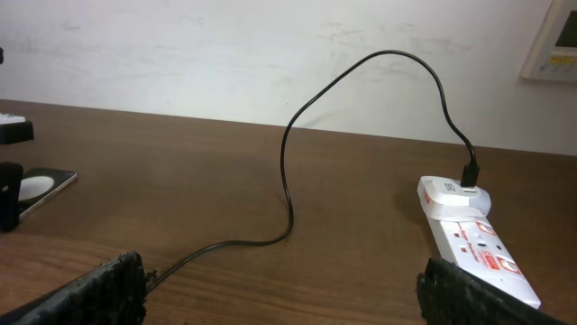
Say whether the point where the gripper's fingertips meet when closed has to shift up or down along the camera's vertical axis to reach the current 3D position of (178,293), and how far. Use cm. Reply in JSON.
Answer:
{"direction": "down", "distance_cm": 9.0}

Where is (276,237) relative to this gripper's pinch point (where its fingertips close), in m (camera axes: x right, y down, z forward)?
(-0.011, 0.055, 0.250)

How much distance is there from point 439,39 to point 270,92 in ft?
1.070

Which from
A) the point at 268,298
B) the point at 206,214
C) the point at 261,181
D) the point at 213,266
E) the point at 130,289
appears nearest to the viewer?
the point at 130,289

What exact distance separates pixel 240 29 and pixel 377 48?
258 mm

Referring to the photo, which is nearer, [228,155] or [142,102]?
[228,155]

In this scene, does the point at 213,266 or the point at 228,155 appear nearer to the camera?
the point at 213,266

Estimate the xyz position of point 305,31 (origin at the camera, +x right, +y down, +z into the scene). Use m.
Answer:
(0.036, -0.240, 0.539)

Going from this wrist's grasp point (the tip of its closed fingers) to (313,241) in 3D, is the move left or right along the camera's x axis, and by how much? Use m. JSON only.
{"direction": "right", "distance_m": 0.032}

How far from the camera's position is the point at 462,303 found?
7.4 centimetres

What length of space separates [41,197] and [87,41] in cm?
38.3

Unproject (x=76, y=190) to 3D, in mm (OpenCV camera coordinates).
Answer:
(-293, 41, 405)

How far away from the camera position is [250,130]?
0.609m

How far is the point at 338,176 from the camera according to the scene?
0.468 meters

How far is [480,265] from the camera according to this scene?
0.285m

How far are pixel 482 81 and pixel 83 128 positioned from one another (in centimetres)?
77.7

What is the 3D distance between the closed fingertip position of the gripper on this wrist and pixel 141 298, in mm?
48

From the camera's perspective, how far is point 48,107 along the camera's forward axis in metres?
0.671

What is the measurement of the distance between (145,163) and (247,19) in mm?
318

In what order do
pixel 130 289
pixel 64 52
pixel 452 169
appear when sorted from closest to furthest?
pixel 130 289, pixel 452 169, pixel 64 52

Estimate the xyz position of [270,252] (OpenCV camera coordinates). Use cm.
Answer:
(-1.8, 10.1, 32.4)

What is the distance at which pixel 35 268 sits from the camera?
0.291 metres

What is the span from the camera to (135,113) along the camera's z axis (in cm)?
66.7

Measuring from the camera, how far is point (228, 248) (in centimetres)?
32.6

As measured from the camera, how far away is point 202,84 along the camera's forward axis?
2.017ft

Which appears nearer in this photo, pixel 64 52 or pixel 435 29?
pixel 435 29

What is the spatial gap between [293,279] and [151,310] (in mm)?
134
